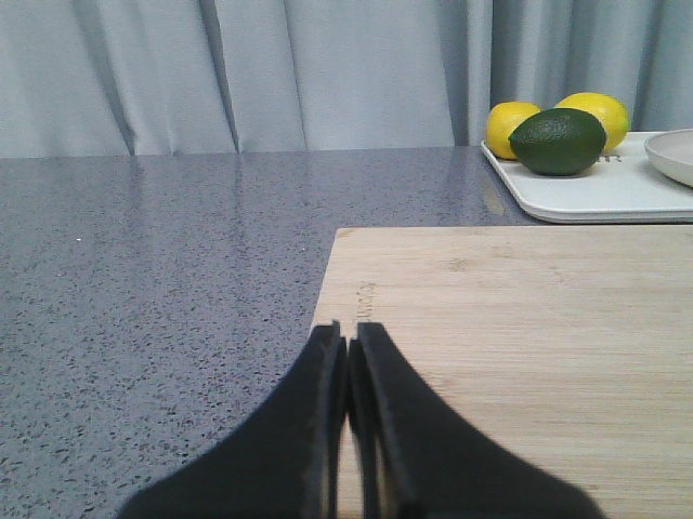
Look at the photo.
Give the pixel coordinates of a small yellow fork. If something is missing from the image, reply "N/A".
N/A
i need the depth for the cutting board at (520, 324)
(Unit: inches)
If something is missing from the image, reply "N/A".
~10.2 in
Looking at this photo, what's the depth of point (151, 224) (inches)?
~18.2 in
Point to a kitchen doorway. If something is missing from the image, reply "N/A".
N/A
